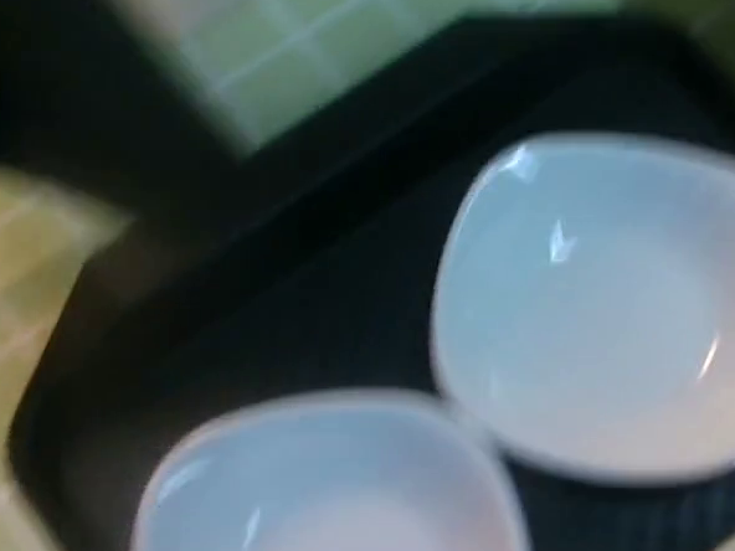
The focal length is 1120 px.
Relative to the camera, the point at (491, 475) sits at a depth of 374 millimeters.
Relative to the camera, the point at (169, 299) sits at a depth of 418 millimeters.
The point at (15, 386) and the point at (491, 475) sit about 185 millimeters from each other.
Compared with the point at (138, 183), the point at (15, 386) is farther from the lens by 200 millimeters.
The point at (291, 85) has a depth from the camera of 469 millimeters.
